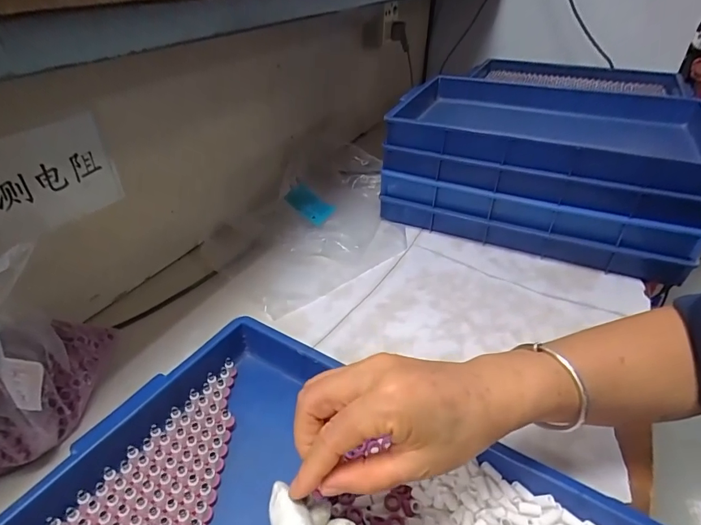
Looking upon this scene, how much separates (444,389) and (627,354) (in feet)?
0.517

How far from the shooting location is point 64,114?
41.7 cm

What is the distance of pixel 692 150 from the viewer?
2.330 feet

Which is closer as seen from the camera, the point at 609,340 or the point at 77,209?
the point at 609,340

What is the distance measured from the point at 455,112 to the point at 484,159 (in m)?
0.260

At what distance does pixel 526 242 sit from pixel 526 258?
0.88 inches

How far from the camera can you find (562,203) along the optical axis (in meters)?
0.574

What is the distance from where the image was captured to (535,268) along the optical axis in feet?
1.978

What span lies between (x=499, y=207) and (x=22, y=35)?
0.545 metres

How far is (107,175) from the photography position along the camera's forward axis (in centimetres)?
47.6

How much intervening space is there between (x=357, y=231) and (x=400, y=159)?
12.4 cm

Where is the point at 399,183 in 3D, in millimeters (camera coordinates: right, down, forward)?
(74, -120, 655)

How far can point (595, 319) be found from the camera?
1.764 ft

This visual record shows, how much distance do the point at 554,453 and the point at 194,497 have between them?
30.1 centimetres

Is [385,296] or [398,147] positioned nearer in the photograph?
[385,296]

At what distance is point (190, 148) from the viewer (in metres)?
0.605

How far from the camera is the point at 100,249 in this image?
497 millimetres

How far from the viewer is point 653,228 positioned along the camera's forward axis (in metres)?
0.551

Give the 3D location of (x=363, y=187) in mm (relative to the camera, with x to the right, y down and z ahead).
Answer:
(23, -133, 771)

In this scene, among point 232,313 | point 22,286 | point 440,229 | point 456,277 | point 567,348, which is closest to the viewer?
point 567,348

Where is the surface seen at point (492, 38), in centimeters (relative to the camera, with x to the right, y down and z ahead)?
(37.6, -59.7, 116.8)

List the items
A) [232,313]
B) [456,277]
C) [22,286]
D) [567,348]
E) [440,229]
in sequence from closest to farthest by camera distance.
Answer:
[567,348] < [22,286] < [232,313] < [456,277] < [440,229]

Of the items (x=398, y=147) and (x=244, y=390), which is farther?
(x=398, y=147)
